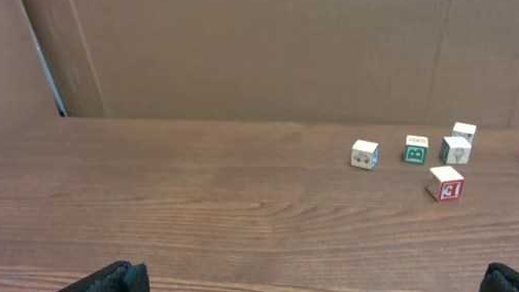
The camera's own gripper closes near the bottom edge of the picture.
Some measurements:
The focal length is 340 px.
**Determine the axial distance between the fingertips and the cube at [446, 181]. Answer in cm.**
Roughly 27.5 cm

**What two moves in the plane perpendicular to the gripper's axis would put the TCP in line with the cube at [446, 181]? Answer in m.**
0.170 m right; 0.121 m down

